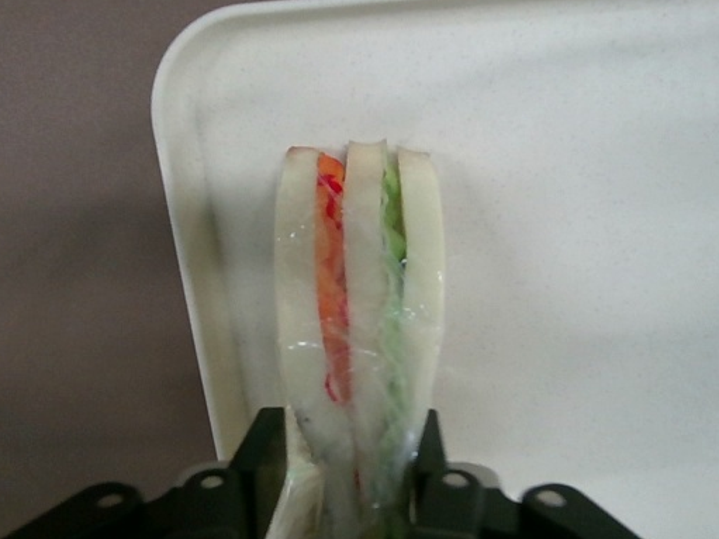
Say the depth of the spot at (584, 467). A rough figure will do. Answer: 0.21 m
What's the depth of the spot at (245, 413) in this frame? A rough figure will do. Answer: 0.22 m
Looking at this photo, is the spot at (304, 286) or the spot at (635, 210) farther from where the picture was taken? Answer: the spot at (635, 210)
